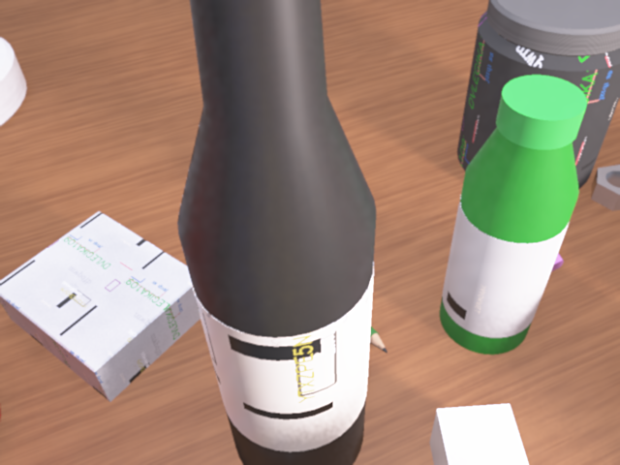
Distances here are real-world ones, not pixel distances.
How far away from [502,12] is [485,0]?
11.25 inches

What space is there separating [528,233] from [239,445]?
0.480ft

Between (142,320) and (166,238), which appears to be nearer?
(142,320)

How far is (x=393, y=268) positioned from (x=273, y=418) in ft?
0.502

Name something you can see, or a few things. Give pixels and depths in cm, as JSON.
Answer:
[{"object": "bottle", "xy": [512, 215], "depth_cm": 24.2}]

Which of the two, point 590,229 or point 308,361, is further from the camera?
point 590,229

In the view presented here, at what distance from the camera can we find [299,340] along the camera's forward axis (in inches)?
7.23

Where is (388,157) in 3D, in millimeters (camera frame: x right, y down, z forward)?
(54, -51, 421)

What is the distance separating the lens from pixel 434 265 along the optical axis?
1.151 ft

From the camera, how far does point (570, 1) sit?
32.5 centimetres

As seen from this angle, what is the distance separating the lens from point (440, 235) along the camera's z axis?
36.7 centimetres

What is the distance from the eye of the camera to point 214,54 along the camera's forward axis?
0.446 ft

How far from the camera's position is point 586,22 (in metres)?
0.308

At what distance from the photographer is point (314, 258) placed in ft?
0.537

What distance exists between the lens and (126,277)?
315 millimetres

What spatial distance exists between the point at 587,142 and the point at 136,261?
0.853ft

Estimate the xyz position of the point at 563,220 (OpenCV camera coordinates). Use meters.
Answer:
(0.102, -0.005, 0.247)

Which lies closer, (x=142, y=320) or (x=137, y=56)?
(x=142, y=320)
